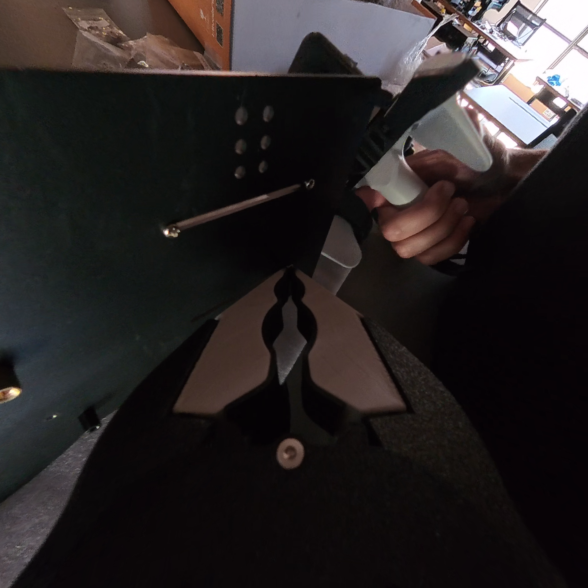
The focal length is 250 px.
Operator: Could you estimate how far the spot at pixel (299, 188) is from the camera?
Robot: 11.3 cm, roughly.
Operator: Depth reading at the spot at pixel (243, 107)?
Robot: 7.0 cm from the camera.
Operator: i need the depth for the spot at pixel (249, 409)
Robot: Its depth is about 6.8 cm.
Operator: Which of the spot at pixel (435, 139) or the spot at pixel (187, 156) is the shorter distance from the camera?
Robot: Going with the spot at pixel (187, 156).
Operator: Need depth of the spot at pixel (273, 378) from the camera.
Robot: Approximately 7.2 cm.
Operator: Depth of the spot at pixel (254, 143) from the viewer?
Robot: I'd estimate 8.0 cm.
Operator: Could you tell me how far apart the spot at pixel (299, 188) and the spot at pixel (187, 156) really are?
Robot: Just about 5.7 cm.
